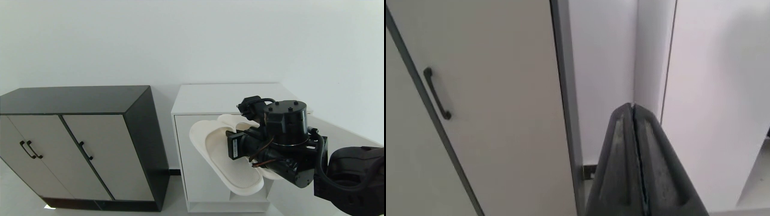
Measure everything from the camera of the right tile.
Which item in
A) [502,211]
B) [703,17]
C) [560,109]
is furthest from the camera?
[502,211]

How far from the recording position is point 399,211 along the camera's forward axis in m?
0.809

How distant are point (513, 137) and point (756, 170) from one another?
78.1 cm

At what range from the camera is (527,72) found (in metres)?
0.544

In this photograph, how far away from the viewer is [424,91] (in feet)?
1.894

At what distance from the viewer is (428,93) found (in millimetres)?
580

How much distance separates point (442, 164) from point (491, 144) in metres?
0.132

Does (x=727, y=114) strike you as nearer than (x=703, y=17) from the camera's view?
No

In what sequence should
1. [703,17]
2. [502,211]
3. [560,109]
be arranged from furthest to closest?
[502,211] > [560,109] > [703,17]

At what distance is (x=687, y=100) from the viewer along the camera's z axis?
580 mm

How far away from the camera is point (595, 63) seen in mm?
871

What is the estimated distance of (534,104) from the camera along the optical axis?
0.583m

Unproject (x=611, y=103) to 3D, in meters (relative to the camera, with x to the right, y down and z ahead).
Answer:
(0.105, -0.014, 0.952)

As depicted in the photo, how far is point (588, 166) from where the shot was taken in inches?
43.24

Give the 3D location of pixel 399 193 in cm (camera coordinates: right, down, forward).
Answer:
(-42.8, 20.7, 76.3)

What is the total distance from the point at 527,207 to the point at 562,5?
1.660ft

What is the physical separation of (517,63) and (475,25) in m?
0.086

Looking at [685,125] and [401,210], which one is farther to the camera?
[401,210]

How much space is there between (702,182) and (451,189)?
0.615m

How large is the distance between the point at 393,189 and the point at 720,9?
79.9cm

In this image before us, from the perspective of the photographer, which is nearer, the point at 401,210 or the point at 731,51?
the point at 731,51

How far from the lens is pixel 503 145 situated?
25.73 inches

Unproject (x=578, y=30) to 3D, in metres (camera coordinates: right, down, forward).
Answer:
(0.003, -0.203, 0.813)
